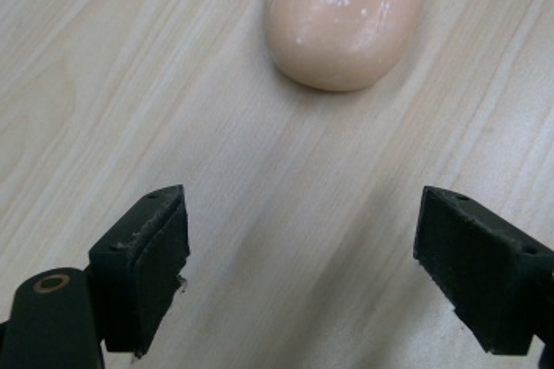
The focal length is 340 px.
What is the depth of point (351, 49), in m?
0.115
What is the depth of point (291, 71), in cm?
12.6
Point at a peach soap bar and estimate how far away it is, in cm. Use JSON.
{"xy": [341, 38], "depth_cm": 11.5}
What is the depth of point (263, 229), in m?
0.132
